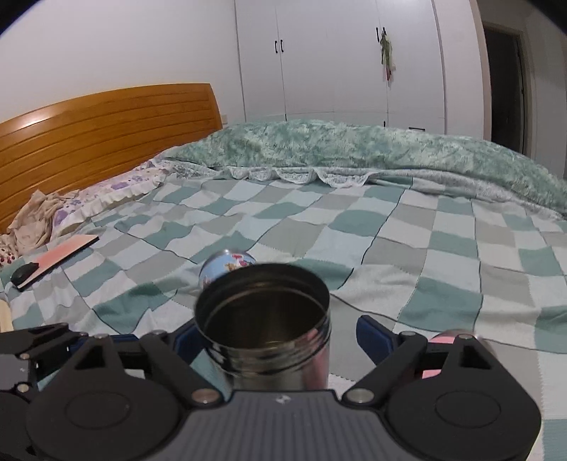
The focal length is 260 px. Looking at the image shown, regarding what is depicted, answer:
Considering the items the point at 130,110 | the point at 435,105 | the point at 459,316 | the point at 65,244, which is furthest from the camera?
the point at 435,105

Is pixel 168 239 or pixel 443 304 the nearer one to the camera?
pixel 443 304

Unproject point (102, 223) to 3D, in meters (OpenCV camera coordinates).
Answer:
(-0.594, -0.106, 0.693)

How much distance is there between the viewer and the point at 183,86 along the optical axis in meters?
1.441

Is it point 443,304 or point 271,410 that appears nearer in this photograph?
point 271,410

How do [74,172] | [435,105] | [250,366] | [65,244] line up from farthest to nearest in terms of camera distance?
[435,105], [74,172], [65,244], [250,366]

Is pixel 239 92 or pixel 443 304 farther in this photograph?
pixel 239 92

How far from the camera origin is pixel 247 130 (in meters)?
1.081

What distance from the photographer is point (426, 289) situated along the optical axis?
31.5 cm

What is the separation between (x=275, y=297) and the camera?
127 millimetres

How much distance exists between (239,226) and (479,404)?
20.76 inches

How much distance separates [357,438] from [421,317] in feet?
0.898

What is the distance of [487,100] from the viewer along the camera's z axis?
1129mm

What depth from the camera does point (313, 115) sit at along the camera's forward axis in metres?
1.844

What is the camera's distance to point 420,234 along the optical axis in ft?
1.471

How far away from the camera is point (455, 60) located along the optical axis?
1.103m

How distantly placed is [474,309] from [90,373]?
35.6cm

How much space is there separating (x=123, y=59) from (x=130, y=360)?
5.939ft

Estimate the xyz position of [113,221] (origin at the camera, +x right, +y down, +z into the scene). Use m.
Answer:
(-0.537, -0.107, 0.687)

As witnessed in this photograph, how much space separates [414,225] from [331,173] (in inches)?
15.10

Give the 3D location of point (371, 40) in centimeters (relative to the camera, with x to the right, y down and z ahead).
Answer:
(59.4, -151.9, 132.3)

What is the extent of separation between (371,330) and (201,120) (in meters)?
1.943

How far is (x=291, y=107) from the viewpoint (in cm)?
189.7
